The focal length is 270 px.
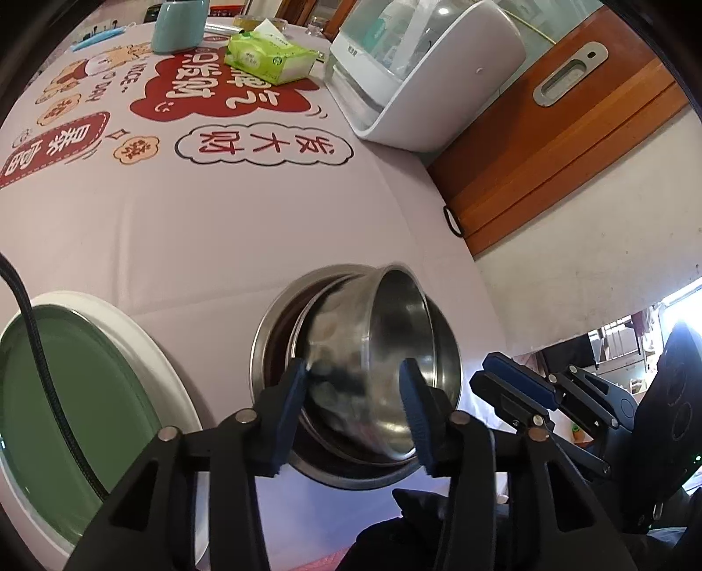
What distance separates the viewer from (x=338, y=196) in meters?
0.281

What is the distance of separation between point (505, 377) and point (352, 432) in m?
0.099

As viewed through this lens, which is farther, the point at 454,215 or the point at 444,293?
the point at 454,215

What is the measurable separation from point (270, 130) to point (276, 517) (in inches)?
15.42

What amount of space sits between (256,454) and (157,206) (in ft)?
0.741

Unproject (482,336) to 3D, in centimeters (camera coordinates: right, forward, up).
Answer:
(16.6, 30.6, -4.8)

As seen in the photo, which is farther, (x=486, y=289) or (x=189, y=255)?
(x=486, y=289)

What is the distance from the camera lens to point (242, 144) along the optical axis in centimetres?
25.0

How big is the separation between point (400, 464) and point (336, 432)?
0.061 meters

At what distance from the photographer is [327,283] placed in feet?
0.532

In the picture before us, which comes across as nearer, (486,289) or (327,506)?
(327,506)

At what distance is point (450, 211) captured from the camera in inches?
14.65

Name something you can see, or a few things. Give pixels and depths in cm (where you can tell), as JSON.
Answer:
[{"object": "tilted steel bowl", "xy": [368, 364]}, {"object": "bigger steel bowl", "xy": [443, 351], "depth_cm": 17.4}, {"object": "black cable", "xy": [44, 364]}, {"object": "green plate", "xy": [66, 395]}]

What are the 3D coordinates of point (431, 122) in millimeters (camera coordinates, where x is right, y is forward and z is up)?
(114, 305, 244)

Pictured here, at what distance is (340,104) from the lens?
0.355m

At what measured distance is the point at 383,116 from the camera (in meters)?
0.282

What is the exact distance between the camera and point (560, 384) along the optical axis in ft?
0.415

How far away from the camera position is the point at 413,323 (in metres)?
0.166
